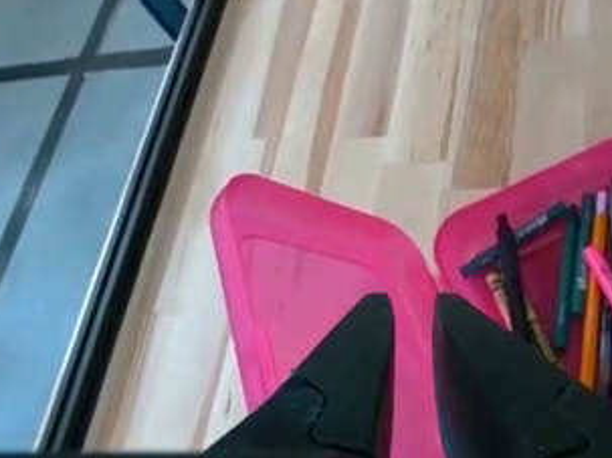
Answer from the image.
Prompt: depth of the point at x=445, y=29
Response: The depth is 497 millimetres.

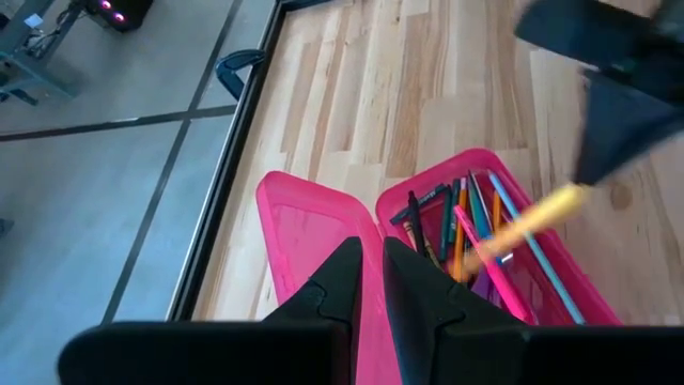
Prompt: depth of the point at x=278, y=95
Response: The depth is 589 millimetres.

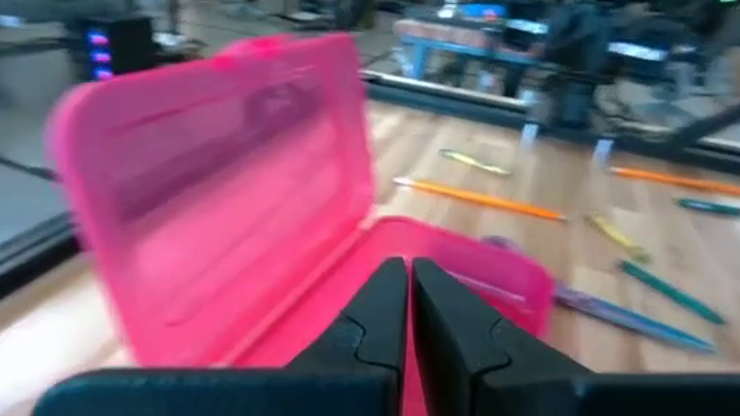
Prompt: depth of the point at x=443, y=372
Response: The depth is 74 millimetres.

